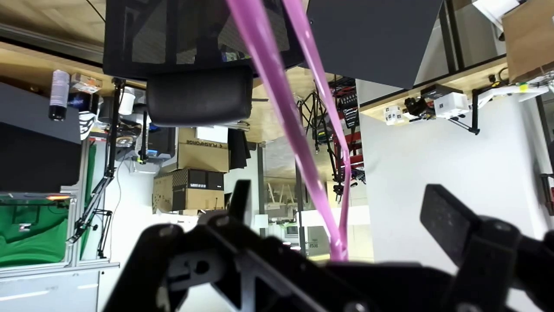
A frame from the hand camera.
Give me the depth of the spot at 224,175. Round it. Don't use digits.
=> Four hundred eight centimetres
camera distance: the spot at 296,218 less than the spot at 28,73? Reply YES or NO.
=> NO
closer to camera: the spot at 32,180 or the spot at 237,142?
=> The spot at 32,180
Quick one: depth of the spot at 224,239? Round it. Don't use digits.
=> Eleven centimetres
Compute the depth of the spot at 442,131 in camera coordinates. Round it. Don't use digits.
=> Two hundred twelve centimetres
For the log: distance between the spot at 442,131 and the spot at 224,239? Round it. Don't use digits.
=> Two hundred thirty-one centimetres
